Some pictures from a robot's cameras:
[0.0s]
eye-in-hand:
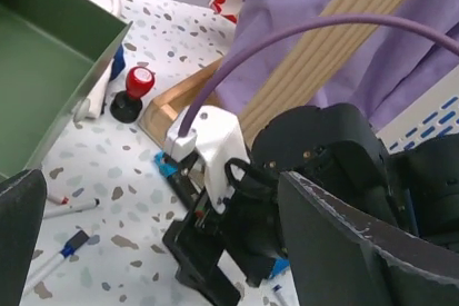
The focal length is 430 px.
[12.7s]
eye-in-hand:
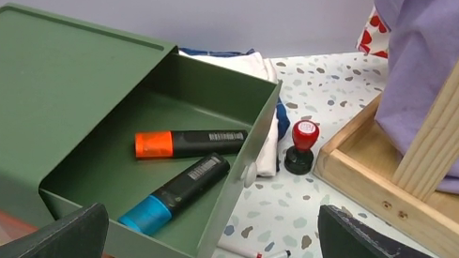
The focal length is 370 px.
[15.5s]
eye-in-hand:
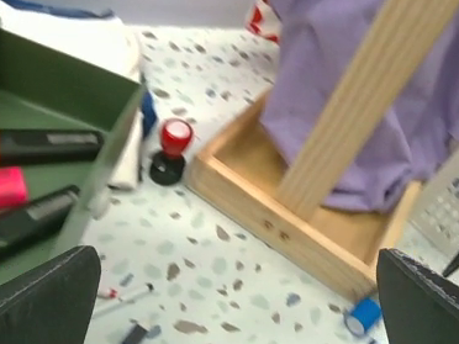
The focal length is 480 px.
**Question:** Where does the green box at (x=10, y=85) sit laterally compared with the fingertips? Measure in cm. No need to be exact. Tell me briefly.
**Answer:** I'd say 18 cm left.

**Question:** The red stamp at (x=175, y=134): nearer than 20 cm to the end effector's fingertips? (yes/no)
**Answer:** no

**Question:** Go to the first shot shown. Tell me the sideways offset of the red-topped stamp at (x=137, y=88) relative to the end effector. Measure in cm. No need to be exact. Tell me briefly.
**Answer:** Approximately 5 cm left.

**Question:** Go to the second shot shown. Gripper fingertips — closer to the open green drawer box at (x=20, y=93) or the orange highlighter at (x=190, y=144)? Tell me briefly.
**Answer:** The orange highlighter sits closer.

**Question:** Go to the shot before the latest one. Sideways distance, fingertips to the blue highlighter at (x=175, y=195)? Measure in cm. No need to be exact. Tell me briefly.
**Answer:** That's 4 cm left.

